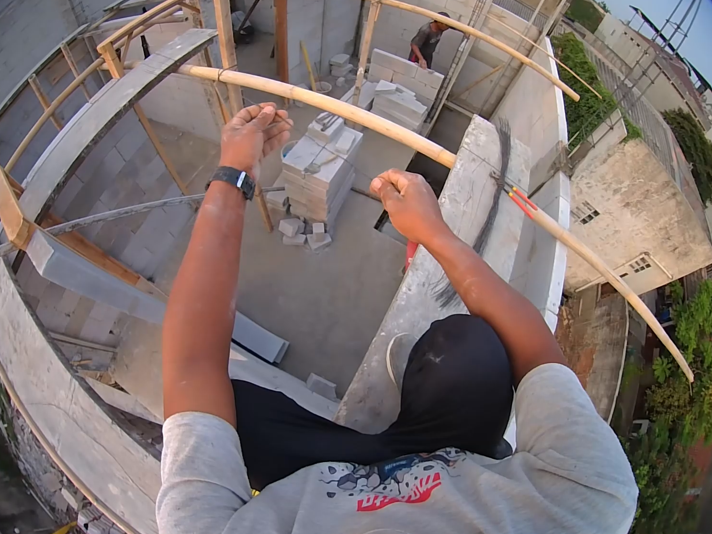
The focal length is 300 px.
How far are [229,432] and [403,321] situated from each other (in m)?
0.57

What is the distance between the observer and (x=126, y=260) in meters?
1.91

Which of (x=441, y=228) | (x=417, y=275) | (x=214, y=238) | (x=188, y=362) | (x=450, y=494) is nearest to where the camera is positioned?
(x=450, y=494)

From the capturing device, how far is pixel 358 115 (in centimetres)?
106.0

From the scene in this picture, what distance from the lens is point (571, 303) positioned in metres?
6.15

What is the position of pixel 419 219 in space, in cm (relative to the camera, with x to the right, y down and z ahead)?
(8.4, -6.3, 38.4)

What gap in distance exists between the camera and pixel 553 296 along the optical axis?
3.091 feet

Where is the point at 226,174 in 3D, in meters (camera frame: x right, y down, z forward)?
(-0.165, -0.119, 0.338)

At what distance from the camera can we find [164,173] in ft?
6.06

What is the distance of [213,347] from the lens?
0.30 m

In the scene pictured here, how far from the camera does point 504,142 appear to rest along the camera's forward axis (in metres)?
1.02

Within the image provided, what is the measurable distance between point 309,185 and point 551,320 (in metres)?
1.76

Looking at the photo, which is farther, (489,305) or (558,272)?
(558,272)

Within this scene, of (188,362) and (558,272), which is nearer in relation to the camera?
(188,362)

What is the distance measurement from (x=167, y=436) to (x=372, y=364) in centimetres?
55.5

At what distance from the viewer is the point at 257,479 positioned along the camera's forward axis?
27.7 cm

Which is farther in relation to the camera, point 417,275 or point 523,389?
point 417,275

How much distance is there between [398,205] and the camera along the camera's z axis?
15.59 inches

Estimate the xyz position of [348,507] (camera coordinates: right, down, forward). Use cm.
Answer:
(-0.5, 25.4, 23.5)

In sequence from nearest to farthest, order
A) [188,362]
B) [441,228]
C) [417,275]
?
1. [188,362]
2. [441,228]
3. [417,275]

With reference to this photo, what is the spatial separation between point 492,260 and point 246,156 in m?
0.76

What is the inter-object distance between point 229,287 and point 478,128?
1.11 metres

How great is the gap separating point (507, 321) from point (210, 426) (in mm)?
361
